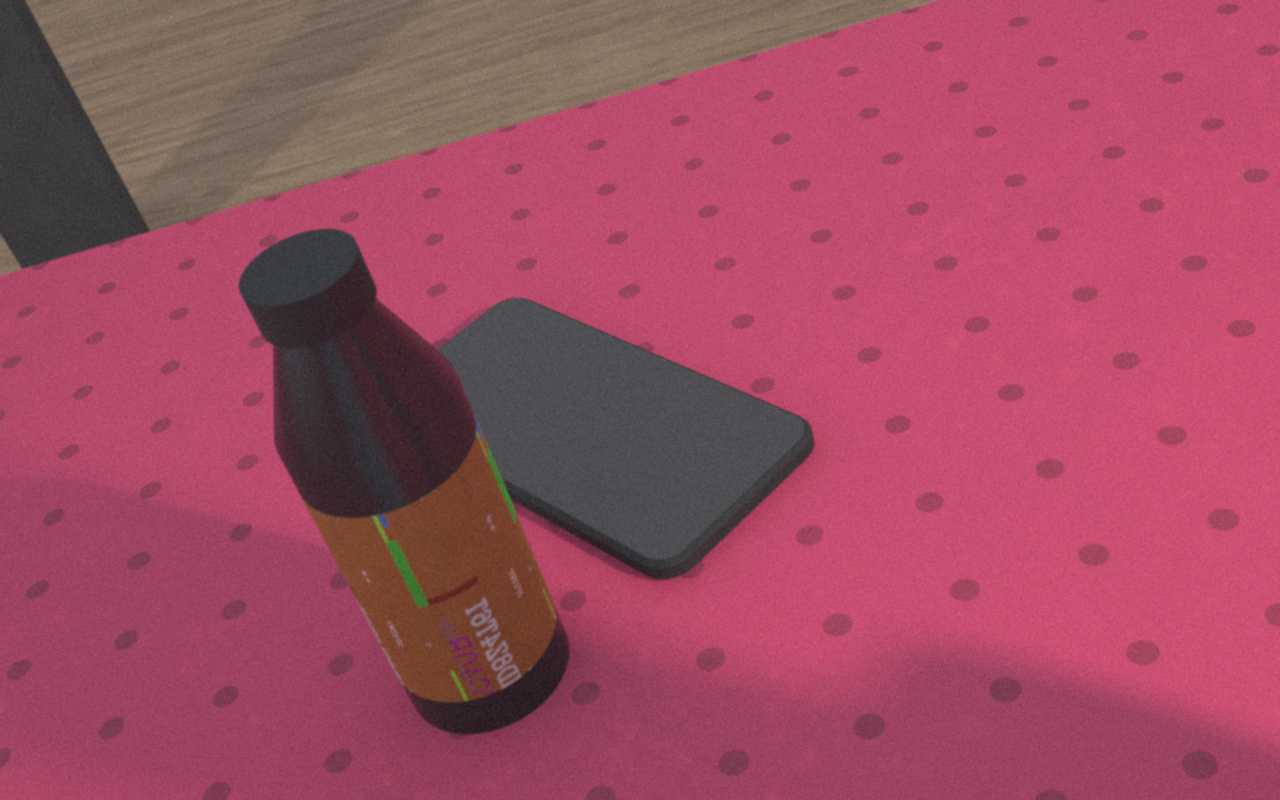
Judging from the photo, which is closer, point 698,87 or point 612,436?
point 612,436

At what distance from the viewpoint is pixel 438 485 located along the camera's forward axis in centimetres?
40.2

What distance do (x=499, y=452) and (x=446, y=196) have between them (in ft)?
0.614

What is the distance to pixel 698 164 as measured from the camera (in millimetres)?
655

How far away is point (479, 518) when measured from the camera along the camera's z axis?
0.417 meters

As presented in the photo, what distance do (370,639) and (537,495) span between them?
6.9 centimetres

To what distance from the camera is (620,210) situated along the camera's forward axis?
0.644m

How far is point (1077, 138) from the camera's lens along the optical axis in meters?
0.603

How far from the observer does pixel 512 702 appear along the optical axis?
0.451 meters

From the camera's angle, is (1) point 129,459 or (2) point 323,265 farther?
(1) point 129,459

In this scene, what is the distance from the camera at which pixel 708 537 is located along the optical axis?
48.3 cm

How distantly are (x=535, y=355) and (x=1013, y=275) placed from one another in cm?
16.9

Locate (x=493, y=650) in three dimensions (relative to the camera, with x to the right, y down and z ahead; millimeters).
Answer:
(-40, 69, 438)

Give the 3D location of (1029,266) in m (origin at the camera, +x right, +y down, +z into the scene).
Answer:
(0.135, -0.046, 0.553)

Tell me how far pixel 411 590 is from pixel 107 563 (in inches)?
7.35

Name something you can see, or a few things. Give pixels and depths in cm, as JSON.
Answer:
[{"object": "bottle", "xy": [403, 489], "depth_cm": 39.7}]

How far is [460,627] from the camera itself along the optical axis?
1.406 ft
